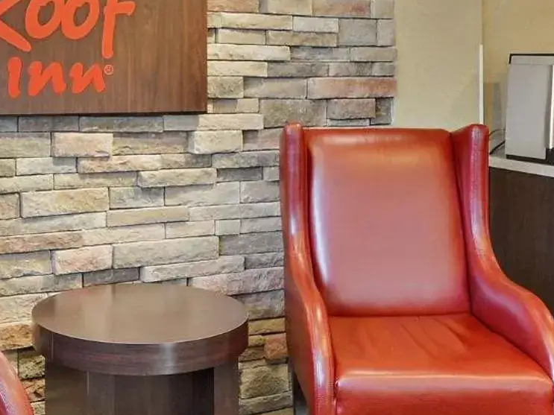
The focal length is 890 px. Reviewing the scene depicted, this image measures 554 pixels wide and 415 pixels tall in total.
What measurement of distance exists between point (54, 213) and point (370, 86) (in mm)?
1423

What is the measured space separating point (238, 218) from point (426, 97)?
1.03 m

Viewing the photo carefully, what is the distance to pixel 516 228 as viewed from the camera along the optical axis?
397 cm

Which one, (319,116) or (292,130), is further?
(319,116)

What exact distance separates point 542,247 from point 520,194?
24 centimetres

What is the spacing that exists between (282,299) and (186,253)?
19.3 inches

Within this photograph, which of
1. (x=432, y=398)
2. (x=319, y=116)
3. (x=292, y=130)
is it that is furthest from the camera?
(x=319, y=116)

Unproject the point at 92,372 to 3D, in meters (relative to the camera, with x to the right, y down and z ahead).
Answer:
(-0.48, 0.43, 2.27)

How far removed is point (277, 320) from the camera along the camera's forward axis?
348cm

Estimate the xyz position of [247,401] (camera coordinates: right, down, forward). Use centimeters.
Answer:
(-12, 73, 340)

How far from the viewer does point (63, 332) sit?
7.64ft

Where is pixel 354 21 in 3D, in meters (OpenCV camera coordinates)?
(0.29, -0.74, 3.59)

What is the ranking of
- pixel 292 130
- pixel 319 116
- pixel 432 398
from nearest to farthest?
pixel 432 398, pixel 292 130, pixel 319 116

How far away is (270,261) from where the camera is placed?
11.3 ft

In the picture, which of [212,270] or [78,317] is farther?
[212,270]

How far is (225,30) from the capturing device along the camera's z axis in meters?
3.22

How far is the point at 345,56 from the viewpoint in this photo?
3.57 meters

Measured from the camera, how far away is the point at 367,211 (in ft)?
9.91

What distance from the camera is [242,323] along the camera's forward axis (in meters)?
2.51

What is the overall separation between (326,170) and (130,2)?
86 centimetres

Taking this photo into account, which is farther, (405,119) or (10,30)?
(405,119)

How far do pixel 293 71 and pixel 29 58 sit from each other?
110 centimetres

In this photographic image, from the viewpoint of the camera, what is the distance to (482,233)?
10.00 feet
